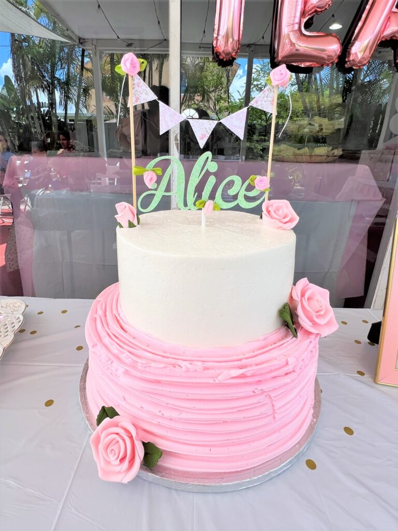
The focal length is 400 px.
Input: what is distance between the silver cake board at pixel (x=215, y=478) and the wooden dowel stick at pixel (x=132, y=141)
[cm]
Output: 38.8
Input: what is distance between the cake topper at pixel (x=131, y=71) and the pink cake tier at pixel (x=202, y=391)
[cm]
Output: 35.9
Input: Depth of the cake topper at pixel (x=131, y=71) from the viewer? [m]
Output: 0.457
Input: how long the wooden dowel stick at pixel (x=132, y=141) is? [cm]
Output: 16.0
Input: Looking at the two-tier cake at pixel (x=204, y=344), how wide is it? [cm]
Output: 24.4
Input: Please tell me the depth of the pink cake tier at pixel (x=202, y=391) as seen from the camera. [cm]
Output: 39.5
